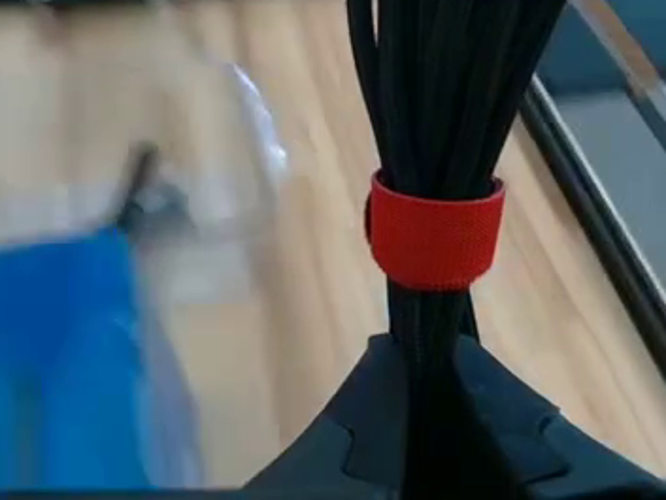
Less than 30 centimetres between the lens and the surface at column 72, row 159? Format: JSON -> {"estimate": false}
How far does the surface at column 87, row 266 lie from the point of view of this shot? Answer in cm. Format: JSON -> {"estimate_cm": 23.7}
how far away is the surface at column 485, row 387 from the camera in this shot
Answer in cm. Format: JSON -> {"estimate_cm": 8.2}
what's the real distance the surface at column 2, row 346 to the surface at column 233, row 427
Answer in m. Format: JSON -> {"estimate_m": 0.195}
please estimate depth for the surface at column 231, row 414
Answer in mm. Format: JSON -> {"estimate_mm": 393}
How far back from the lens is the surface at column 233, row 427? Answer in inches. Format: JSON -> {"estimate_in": 15.3}
